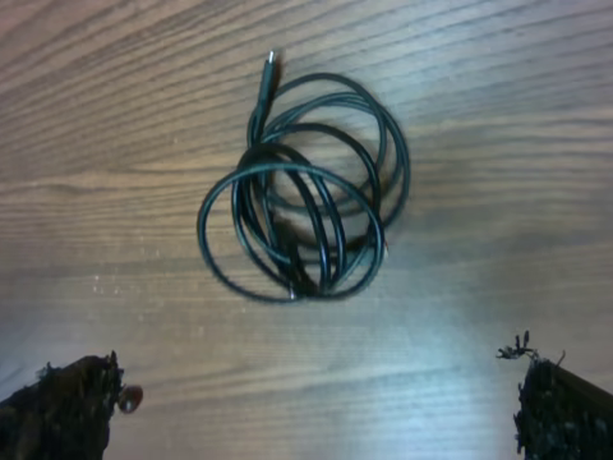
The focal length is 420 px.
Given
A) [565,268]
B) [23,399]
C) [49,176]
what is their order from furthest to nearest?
[49,176] → [565,268] → [23,399]

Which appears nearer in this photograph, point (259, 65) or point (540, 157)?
point (540, 157)

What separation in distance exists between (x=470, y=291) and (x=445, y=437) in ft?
0.38

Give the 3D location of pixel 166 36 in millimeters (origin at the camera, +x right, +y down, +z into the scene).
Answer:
(-92, -128, 275)

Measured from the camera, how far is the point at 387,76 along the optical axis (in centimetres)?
24.4

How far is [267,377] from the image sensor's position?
324 mm

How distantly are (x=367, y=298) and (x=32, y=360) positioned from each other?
1.052 feet

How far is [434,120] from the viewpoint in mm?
243

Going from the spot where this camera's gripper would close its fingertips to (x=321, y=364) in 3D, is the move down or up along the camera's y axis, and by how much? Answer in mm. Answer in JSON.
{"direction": "down", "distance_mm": 66}

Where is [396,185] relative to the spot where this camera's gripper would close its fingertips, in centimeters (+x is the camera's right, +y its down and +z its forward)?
(5.3, -6.2, 16.4)

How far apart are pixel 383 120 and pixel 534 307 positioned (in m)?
0.15

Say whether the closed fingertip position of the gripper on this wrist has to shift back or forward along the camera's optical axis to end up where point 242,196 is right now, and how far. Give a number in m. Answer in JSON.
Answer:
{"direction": "forward", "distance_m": 0.171}

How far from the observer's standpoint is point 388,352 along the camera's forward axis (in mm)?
290

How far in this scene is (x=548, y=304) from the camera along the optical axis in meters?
0.25

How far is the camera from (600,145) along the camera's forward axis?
0.730 ft

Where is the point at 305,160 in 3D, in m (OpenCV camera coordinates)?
(0.000, -0.044, 0.263)

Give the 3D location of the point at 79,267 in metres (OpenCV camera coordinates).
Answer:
(-0.185, 0.031, 0.345)

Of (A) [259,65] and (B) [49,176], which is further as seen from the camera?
(B) [49,176]

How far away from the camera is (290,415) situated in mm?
328

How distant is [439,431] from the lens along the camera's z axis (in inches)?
11.65

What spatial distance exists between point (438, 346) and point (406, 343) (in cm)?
2.1

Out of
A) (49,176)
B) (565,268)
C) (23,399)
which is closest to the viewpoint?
(23,399)

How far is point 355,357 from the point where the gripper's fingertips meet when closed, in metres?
0.21

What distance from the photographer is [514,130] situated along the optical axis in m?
0.23

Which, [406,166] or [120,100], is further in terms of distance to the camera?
[120,100]

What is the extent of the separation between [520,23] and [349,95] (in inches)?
3.96

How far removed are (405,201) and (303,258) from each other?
81mm
